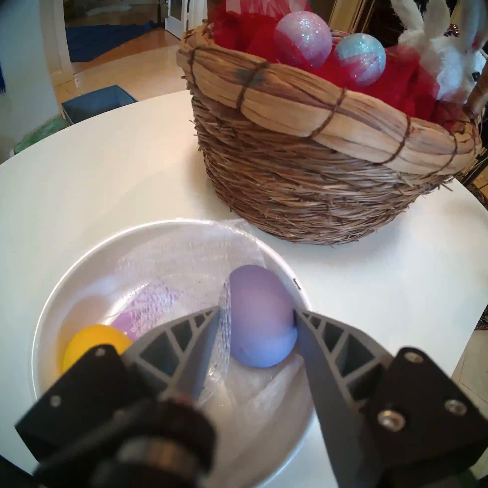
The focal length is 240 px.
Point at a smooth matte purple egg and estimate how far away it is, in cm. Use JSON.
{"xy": [259, 317], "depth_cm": 12.3}
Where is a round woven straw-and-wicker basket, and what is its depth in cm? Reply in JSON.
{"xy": [318, 170], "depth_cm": 13.4}
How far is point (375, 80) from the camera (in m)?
0.164
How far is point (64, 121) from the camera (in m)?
0.918
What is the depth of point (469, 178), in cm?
133.9
